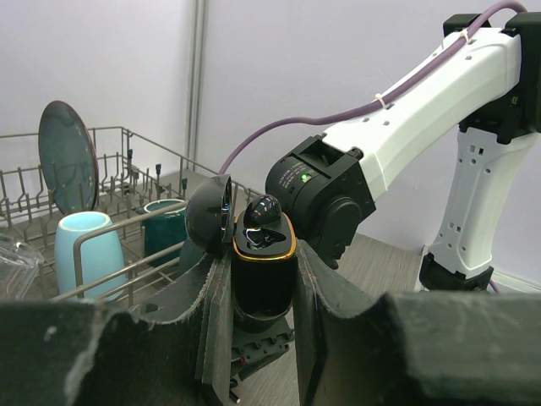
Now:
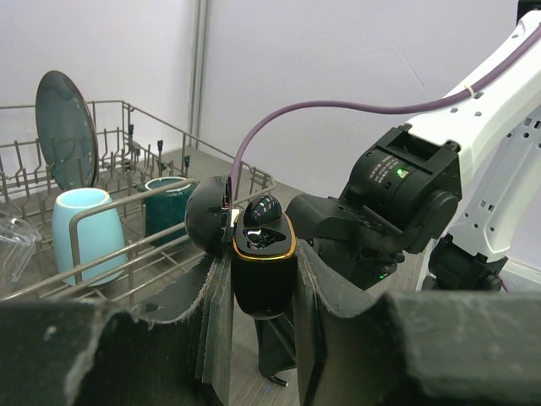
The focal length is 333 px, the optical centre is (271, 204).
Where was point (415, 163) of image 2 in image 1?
moved
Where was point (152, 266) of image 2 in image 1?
[151, 286]
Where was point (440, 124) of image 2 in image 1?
moved
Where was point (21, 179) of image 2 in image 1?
[24, 204]
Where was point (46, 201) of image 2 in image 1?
[48, 225]
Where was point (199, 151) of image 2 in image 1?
[196, 174]
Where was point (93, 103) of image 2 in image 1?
[93, 130]
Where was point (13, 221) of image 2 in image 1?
[17, 244]
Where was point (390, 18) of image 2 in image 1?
[376, 44]
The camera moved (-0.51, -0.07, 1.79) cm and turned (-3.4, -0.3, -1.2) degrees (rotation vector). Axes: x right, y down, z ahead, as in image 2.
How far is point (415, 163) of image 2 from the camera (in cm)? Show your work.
In image 1: it moved, so can't triangulate
Depth by eye ≈ 25.5 cm
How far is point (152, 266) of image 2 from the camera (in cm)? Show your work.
In image 1: (151, 286)
Lens distortion: small
With the camera's turn undone = (151, 286) rotated by (3.4, 0.3, 1.2) degrees = (153, 263)
Shift in y = 263 - 266 = -3 px, too small to triangulate
Depth by eye ≈ 50.9 cm
